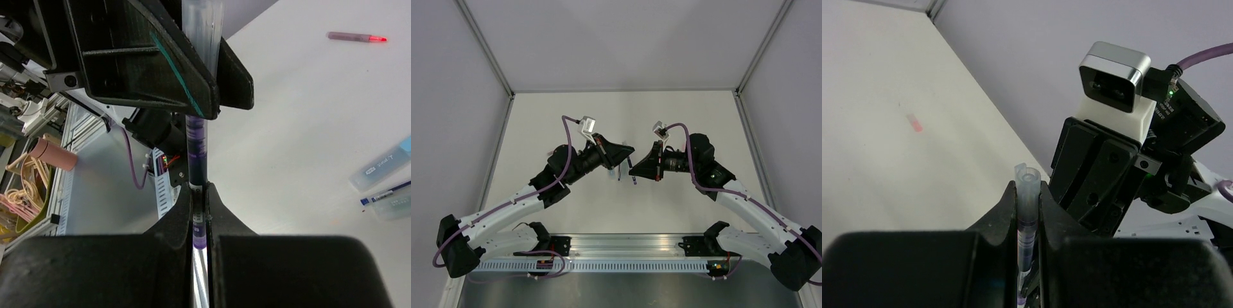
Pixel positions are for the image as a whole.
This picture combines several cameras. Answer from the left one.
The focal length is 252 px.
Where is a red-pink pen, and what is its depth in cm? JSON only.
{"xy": [356, 37], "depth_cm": 44.1}
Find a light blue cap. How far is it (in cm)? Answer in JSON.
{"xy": [406, 145], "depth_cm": 31.8}
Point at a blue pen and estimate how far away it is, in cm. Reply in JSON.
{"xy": [384, 196], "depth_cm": 31.5}
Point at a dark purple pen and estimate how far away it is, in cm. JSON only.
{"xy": [196, 145], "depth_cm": 11.2}
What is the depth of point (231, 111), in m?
0.54
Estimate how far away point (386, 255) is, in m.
0.29
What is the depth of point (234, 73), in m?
0.10
